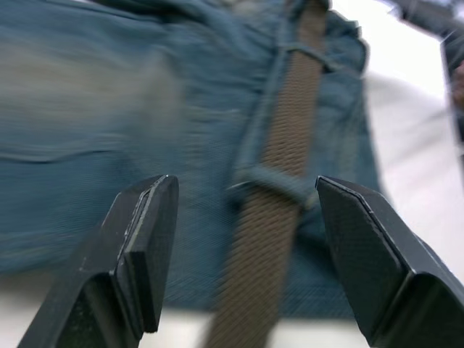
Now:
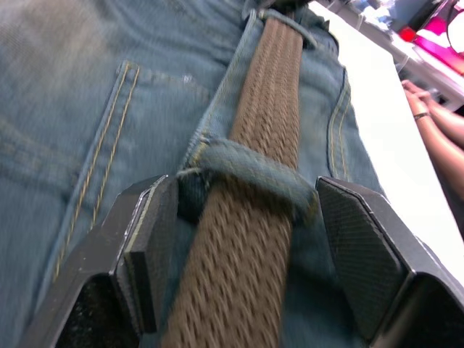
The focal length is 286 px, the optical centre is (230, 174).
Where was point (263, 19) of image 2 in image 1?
[291, 51]
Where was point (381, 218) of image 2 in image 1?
on the gripper
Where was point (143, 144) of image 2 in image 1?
[207, 162]
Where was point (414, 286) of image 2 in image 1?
on the gripper
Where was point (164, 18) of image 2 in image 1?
[216, 63]
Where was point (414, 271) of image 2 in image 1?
on the gripper
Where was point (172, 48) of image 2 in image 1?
[222, 88]
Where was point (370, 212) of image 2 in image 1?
on the gripper
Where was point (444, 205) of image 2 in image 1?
out of view
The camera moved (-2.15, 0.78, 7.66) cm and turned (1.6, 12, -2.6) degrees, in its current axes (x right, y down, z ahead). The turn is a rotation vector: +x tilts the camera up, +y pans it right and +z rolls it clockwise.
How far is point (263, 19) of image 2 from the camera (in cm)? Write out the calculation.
Same point in image 1: (291, 51)
Lens distortion: small
With the camera's turn undone = (291, 51) rotated by (-1.6, -12, 2.6) degrees = (235, 65)
Disparity in y = 65 - 19 = 46 px
Pixels from centre = 65 - 174 = -109 px
Depth = (focal length * move down - pixels from centre * move ahead) / disparity = (286 * 0.78 - (-109) * 7.66) / 46 = (223.08 - (-834.94)) / 46 = 1058.02 / 46 = 23.0 cm
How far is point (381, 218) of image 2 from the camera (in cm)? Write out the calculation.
Same point in image 1: it moves with the camera, so can't triangulate
Depth: about 6.5 cm
